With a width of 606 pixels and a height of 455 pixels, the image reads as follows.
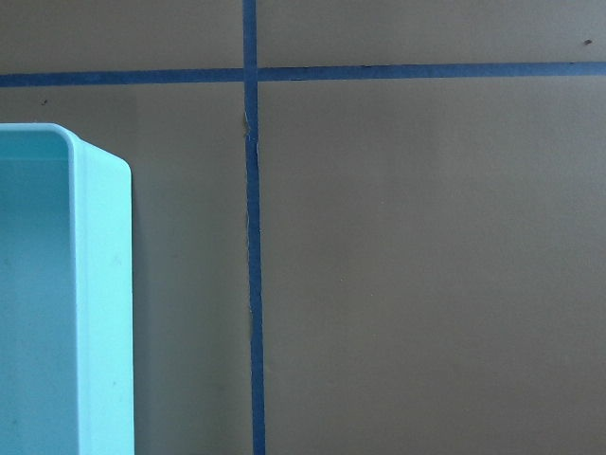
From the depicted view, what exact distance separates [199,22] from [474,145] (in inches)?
9.20

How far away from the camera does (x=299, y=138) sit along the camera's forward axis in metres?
0.342

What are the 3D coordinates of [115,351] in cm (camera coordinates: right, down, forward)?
(-13.2, 8.8, 30.7)

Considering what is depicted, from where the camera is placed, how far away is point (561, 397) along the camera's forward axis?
13.85 inches

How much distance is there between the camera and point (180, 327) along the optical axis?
0.350 metres

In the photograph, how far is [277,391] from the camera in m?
0.353

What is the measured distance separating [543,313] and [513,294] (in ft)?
0.095

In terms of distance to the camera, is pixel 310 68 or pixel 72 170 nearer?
pixel 72 170

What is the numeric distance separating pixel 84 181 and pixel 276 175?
139 millimetres

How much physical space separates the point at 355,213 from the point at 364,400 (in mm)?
150

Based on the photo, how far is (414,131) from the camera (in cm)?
34.1

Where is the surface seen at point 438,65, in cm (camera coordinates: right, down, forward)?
(10.4, -12.4, 33.8)

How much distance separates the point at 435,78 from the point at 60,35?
0.292 m

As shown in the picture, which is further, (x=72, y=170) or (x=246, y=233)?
(x=246, y=233)

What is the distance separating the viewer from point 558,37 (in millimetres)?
337

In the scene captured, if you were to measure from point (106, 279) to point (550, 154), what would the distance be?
1.113ft

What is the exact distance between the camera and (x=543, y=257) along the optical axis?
346 mm

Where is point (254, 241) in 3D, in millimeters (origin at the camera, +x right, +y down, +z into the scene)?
(-40, 12, 346)

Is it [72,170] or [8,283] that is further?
[8,283]

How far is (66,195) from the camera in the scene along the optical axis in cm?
34.1

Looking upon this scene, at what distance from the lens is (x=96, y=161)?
0.873 feet
